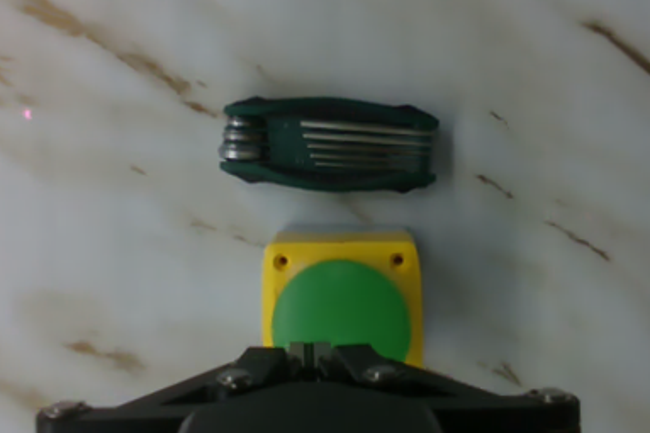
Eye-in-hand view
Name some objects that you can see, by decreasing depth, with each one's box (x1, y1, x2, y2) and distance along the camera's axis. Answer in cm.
green folding hex key: [219, 97, 440, 192], 39.4 cm
yellow green push button: [272, 260, 411, 362], 33.1 cm

